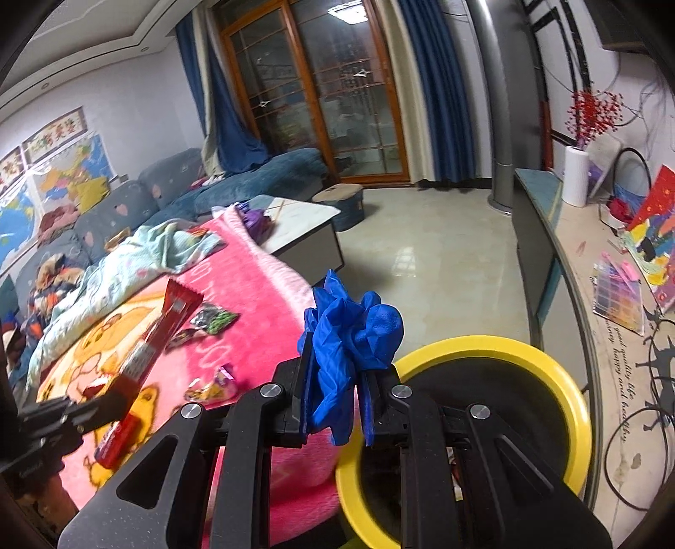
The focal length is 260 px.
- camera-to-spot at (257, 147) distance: 2.330 m.
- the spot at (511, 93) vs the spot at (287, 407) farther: The spot at (511, 93).
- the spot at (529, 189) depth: 0.720 m.
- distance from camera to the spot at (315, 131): 2.250 m.
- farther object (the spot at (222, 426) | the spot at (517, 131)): The spot at (517, 131).
